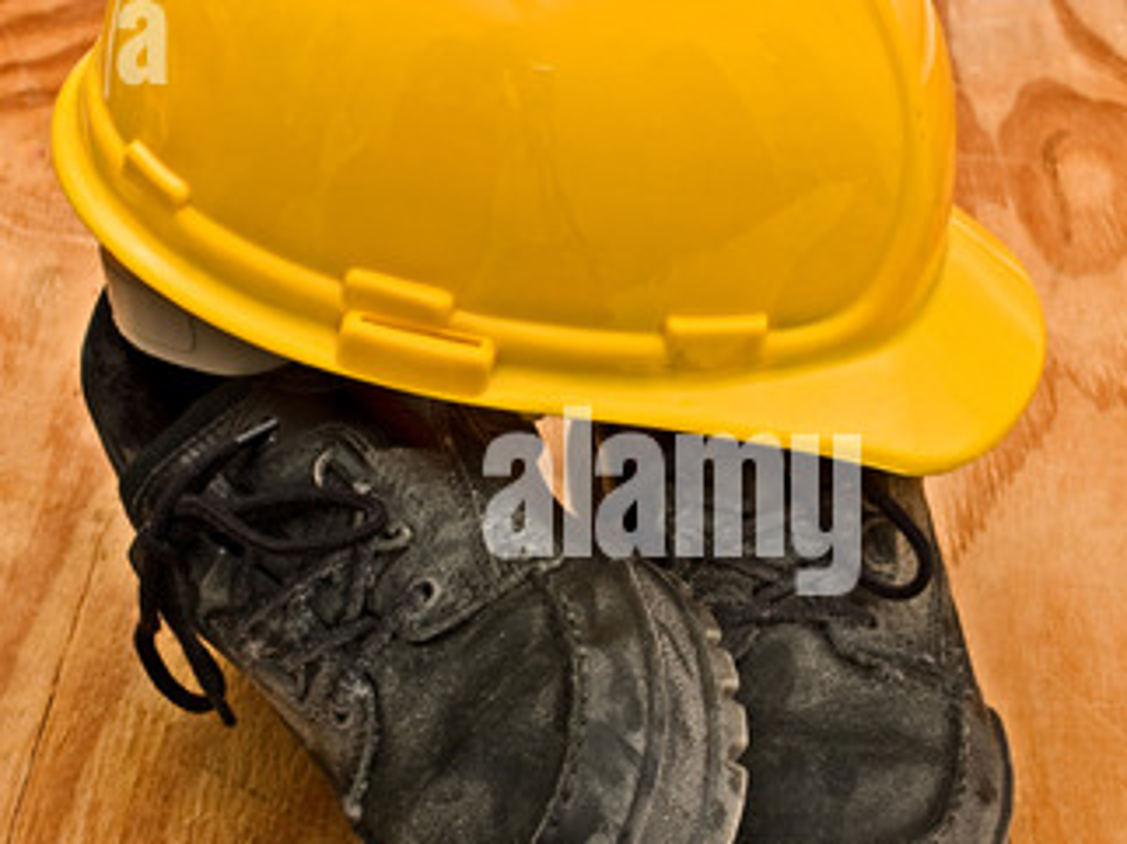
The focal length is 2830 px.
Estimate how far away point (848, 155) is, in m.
0.802
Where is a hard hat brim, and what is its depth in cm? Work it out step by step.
Pixel: (796, 407)
Endpoints: (82, 218), (1027, 400)
Apparent span = √((1027 − 82)² + (400 − 218)²) = 962 px
Physical span ≈ 28.6 cm
Depth = focal length × physical span ÷ apparent span = 2830 × 28.6 ÷ 962 = 84.1 cm
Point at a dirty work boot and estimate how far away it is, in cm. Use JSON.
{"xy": [435, 660], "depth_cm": 82.4}
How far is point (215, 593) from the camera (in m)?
0.836
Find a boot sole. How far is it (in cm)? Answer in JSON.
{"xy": [656, 824], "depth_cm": 79.2}
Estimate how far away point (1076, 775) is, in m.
0.929
